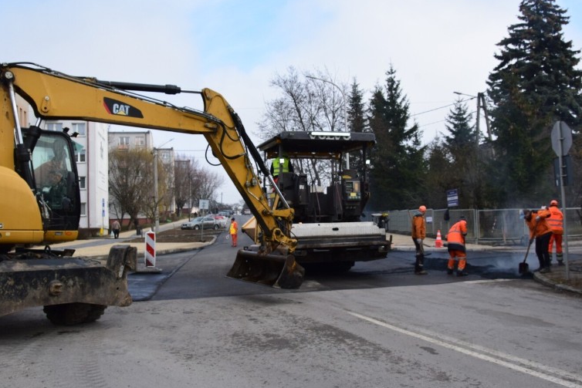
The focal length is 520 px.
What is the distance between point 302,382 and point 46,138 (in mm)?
5033

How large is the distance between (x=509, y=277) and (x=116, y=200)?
49451mm

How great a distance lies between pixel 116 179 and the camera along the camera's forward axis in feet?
171

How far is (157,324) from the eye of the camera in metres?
7.34

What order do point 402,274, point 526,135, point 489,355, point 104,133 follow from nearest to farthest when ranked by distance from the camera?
1. point 489,355
2. point 402,274
3. point 526,135
4. point 104,133

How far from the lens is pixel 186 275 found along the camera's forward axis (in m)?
13.5

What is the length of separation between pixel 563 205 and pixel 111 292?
29.5 feet

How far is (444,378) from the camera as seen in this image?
4.79 m

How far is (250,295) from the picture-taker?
9.90m

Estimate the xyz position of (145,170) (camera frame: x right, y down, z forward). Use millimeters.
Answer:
(-14230, -2335, 51258)

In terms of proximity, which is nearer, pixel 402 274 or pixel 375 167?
pixel 402 274

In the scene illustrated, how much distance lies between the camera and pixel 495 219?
2377 centimetres

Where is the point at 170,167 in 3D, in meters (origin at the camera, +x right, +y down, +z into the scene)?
(-14.59, -3.26, 63.30)

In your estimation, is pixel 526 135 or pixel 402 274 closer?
pixel 402 274

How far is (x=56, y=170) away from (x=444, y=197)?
26.8 meters

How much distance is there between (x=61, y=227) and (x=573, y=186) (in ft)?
94.9

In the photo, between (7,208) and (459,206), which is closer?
(7,208)

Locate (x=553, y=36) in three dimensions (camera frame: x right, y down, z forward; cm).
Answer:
(1781, -1067, 3566)

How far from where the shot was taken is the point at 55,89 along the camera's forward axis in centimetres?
760

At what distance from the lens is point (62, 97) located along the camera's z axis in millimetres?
7650

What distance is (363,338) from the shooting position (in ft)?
20.7

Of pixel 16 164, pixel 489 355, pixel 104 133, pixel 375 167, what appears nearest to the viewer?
pixel 489 355

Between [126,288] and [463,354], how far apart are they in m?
4.44
